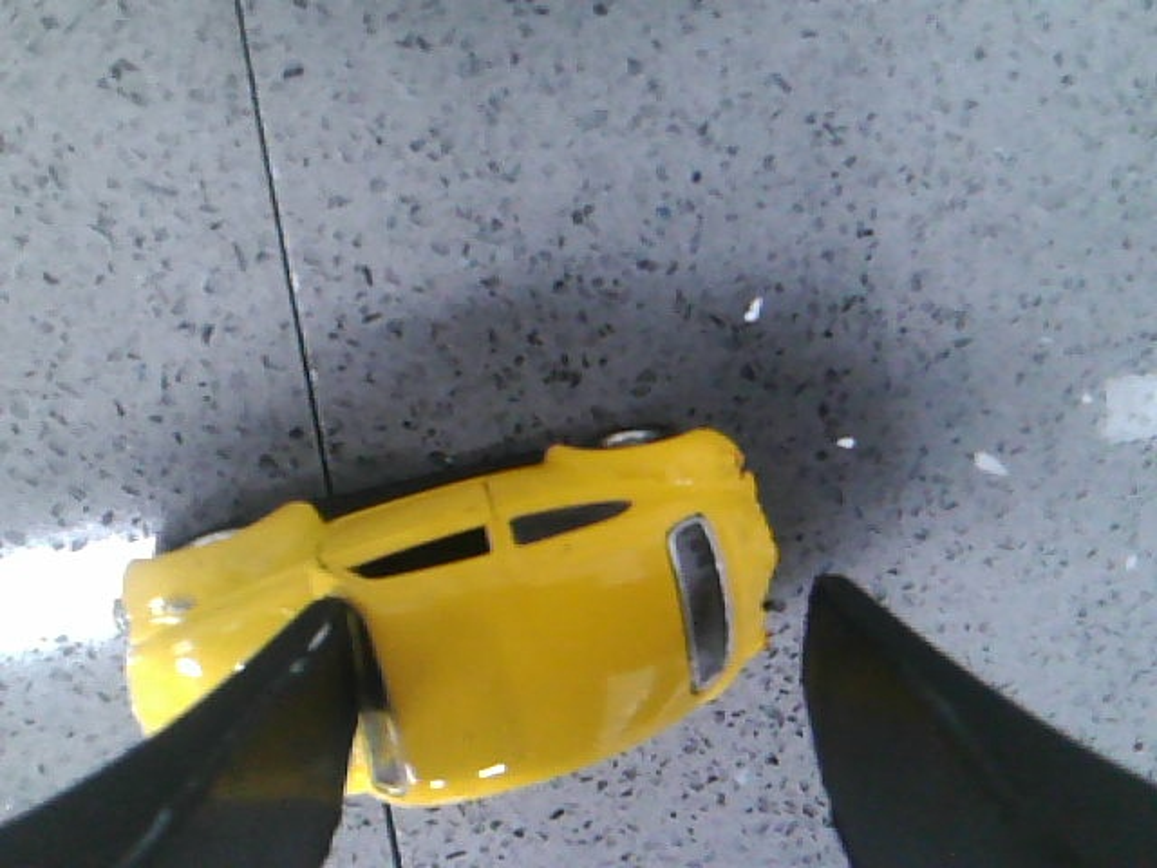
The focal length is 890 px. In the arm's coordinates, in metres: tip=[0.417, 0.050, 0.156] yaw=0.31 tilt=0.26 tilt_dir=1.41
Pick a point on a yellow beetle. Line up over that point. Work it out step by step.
Yellow beetle: at (561, 604)
Going straight down, the gripper lands at: (595, 657)
Offset right in the picture ≈ -0.004 m
Offset up in the picture ≈ 0.007 m
Picture right, in the arm's axes = (cos(yaw), sin(yaw)) = (cos(0.31), sin(0.31)) = (0.952, 0.305)
Picture up, in the arm's axes = (-sin(yaw), cos(yaw)) = (-0.305, 0.952)
Move = offset right × picture right + offset up × picture up = -0.004 × (0.952, 0.305) + 0.007 × (-0.305, 0.952) = (-0.006, 0.005) m
Target = tip + move = (0.417, 0.050) + (-0.006, 0.005) = (0.411, 0.055) m
Distance to move = √((-0.006)² + 0.005²) = 0.008 m
Already lined up (within 0.02 m)? 0.008 < 0.02, so yes
